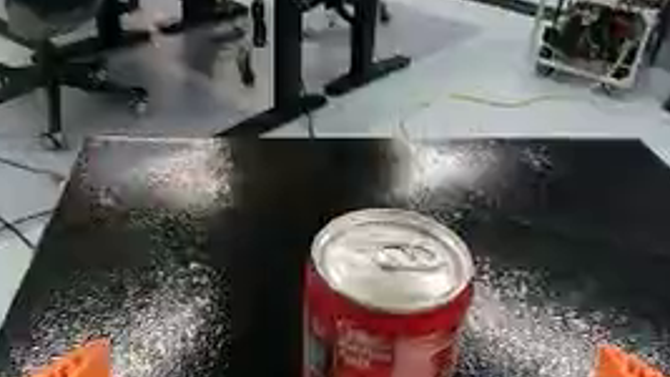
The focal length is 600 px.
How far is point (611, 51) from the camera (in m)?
2.753
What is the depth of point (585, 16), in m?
2.721
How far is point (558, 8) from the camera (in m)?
2.783
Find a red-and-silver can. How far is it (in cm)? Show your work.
Pixel: (387, 270)
Edge pixels: (305, 347), (455, 356)
Span in pixels = √((455 − 305)² + (356 − 347)²) = 150 px
Real span ≈ 5.3 cm
Depth = focal length × real span ÷ span in pixels = 600 × 5.3 ÷ 150 = 21.2 cm
